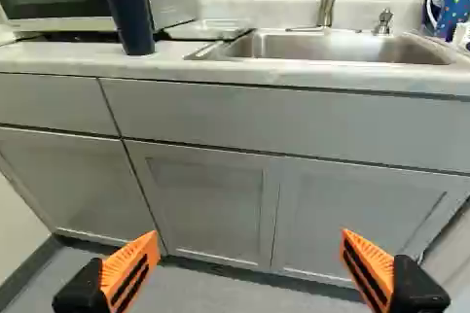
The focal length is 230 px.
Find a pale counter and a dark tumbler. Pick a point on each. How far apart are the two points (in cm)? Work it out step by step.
Pale counter: at (64, 58), depth ≈ 54.4 cm
Dark tumbler: at (126, 6), depth ≈ 48.5 cm
Difference across the image ≈ 19.6 cm
Depth difference = 54.4 - 48.5 = 5.9 cm
Total distance = √(difference across the image² + depth difference²) = √(19.6² + 5.9²) = 20.5 cm
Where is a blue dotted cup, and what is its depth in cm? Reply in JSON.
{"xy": [458, 10], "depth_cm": 64.8}
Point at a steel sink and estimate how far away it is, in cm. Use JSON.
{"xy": [336, 47], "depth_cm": 79.8}
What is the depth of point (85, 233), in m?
1.036
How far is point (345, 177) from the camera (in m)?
0.581
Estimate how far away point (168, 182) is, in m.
0.727
